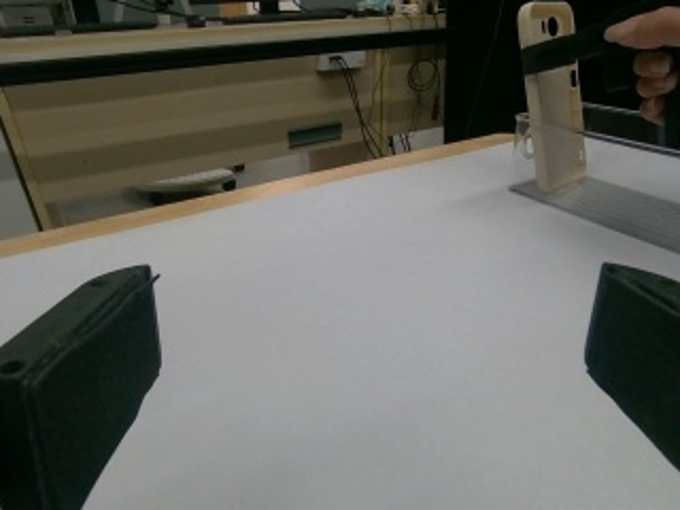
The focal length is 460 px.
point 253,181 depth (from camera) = 226.3 centimeters
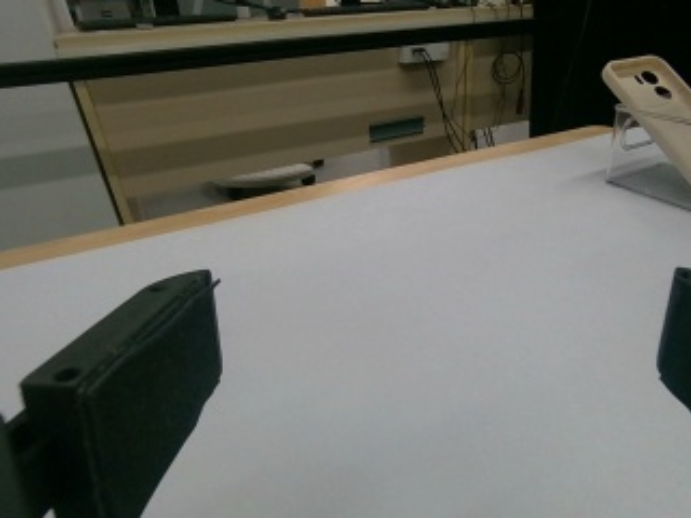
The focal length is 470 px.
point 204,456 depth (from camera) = 20.8 centimeters
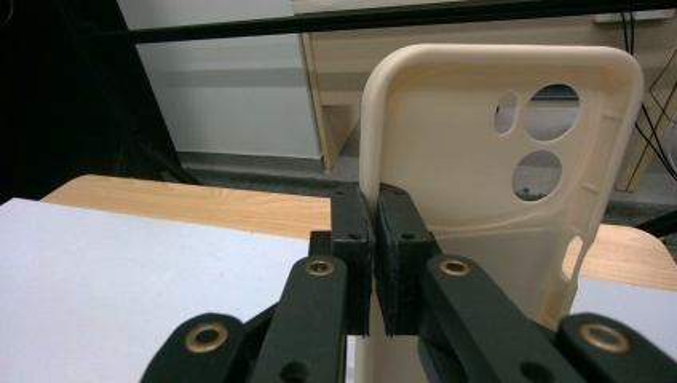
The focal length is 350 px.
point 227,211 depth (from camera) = 45.0 centimeters
